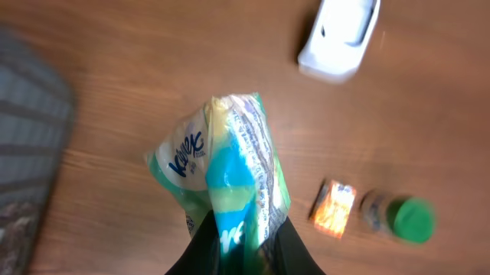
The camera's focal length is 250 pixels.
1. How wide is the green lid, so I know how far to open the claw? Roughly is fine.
7 centimeters
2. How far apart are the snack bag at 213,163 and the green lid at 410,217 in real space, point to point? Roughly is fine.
39 centimeters
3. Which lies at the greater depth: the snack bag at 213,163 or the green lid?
the green lid
